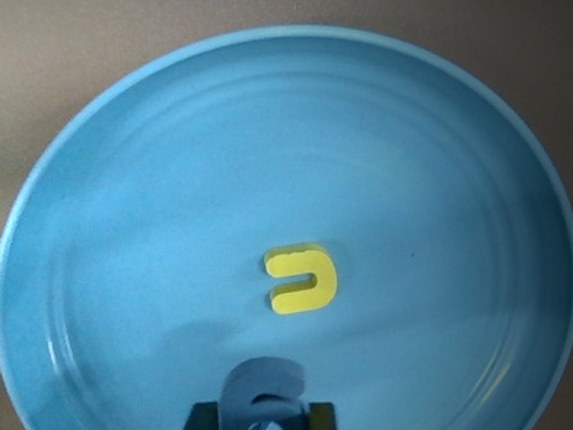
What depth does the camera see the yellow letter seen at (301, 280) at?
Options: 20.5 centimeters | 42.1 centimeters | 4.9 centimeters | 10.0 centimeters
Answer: 20.5 centimeters
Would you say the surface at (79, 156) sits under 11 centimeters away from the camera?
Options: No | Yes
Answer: No
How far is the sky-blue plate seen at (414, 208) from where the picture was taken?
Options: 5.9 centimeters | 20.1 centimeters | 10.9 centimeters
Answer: 20.1 centimeters
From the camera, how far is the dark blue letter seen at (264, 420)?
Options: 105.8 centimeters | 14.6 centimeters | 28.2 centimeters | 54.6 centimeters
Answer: 14.6 centimeters
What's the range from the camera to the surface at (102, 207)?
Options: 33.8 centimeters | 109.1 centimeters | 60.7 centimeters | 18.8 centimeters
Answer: 18.8 centimeters
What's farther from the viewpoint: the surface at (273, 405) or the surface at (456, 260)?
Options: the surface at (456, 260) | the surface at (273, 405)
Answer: the surface at (456, 260)
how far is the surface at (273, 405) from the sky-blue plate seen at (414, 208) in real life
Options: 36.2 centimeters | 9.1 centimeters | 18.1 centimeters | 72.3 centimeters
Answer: 9.1 centimeters
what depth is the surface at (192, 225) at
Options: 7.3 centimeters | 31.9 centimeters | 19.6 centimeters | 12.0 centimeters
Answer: 19.6 centimeters
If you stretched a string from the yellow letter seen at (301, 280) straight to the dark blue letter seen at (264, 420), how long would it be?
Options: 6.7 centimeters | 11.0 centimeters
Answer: 6.7 centimeters
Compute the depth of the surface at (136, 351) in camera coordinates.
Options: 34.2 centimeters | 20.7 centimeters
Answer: 20.7 centimeters
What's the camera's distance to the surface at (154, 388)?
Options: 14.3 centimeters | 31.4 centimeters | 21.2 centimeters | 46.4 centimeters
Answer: 21.2 centimeters
